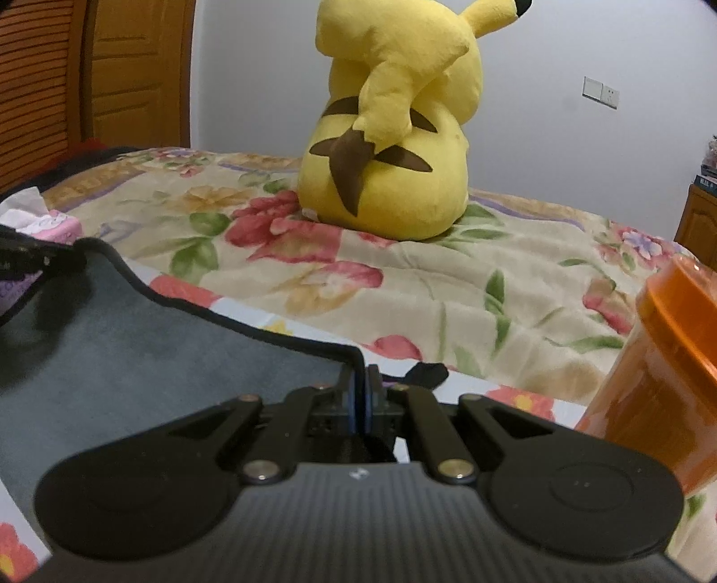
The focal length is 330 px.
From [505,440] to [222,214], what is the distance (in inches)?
18.31

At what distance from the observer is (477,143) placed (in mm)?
1196

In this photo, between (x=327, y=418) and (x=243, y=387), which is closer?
(x=327, y=418)

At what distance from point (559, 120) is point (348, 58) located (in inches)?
45.07

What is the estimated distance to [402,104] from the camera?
0.312m

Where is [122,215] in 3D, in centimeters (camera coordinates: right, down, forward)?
(-38.7, -12.7, 42.3)

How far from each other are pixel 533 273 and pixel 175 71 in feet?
5.968

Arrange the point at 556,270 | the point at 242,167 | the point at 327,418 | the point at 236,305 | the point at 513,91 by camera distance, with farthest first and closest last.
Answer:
the point at 513,91
the point at 242,167
the point at 556,270
the point at 236,305
the point at 327,418

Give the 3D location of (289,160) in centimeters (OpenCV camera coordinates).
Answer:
(-16.4, -30.5, 70.1)

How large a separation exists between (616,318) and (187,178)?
75.7 cm

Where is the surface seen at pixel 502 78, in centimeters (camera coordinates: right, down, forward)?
(55.4, -84.9, 101.8)

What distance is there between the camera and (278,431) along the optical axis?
69 mm

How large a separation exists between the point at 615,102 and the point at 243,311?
1513mm

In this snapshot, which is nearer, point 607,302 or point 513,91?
point 607,302

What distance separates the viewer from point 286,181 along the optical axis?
1.874 feet

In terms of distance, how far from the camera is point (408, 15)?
0.263 m

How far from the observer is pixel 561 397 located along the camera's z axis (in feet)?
0.698

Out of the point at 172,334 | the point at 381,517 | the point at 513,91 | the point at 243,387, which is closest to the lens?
the point at 381,517

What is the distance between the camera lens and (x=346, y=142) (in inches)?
13.33

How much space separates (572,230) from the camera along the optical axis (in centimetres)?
50.2

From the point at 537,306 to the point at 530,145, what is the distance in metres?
1.130

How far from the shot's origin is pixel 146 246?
0.351 metres

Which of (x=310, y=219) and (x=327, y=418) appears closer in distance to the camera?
(x=327, y=418)
